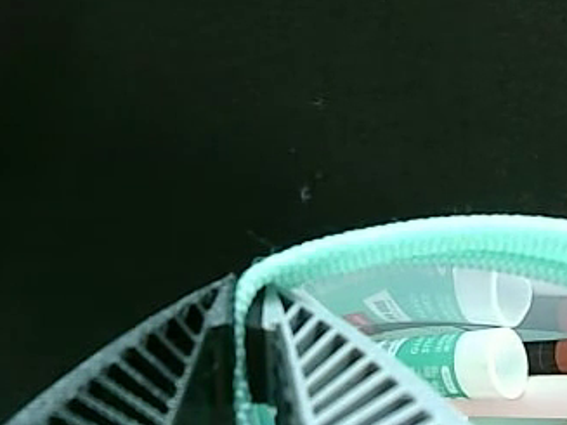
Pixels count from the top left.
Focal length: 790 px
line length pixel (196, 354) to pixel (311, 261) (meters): 0.03
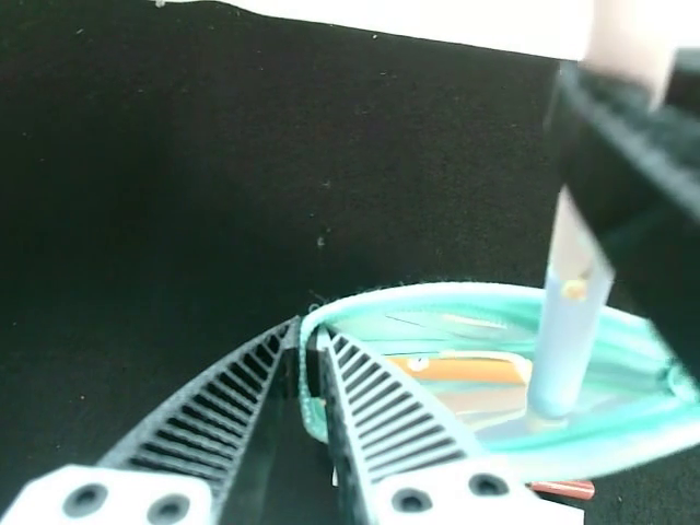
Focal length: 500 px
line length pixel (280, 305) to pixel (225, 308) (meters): 0.03
